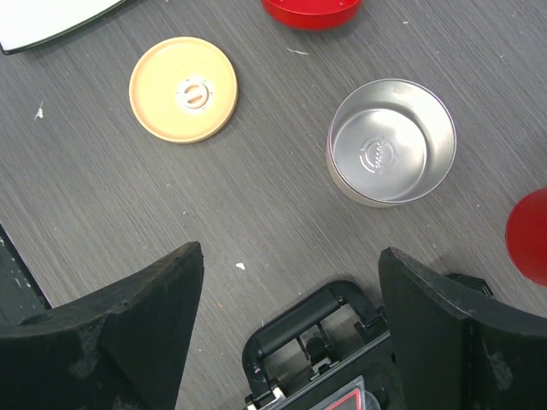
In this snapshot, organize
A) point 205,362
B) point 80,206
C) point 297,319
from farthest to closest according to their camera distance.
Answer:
1. point 80,206
2. point 205,362
3. point 297,319

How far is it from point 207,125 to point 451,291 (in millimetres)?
342

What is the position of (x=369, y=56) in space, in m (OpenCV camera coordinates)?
(0.106, -0.163, 0.400)

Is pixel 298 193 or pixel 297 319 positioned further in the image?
pixel 298 193

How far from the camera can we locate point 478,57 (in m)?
0.391

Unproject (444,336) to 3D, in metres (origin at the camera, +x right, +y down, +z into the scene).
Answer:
(0.040, 0.030, 0.082)

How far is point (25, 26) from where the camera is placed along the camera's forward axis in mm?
411

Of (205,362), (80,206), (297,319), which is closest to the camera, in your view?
(297,319)

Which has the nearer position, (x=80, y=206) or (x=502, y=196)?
(x=502, y=196)

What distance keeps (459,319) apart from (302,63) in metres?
0.376

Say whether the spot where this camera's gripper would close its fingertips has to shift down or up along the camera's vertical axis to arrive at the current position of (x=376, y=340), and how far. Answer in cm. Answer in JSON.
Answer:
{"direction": "down", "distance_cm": 10.2}

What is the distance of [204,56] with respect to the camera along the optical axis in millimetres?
402

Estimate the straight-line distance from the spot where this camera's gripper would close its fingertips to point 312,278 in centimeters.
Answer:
24.5

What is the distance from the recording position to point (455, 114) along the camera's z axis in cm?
38.8

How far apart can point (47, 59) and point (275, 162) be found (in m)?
0.283

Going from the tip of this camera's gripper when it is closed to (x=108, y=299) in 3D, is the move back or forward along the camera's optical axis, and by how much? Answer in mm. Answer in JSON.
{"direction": "back", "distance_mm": 58}

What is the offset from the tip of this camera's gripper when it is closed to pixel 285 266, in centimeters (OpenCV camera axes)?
(0.7, 4.4, 24.0)

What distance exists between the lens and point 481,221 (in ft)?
1.233

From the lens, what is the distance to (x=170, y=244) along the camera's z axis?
400mm

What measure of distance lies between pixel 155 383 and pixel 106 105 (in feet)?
1.265

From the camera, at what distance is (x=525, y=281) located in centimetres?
36.7

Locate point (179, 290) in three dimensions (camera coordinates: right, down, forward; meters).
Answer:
(-0.030, 0.028, 0.122)

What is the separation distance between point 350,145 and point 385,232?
9.9 cm

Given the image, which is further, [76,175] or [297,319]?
[76,175]

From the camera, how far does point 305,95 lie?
1.320 ft

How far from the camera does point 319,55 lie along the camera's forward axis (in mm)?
405

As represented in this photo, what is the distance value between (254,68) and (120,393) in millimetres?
380
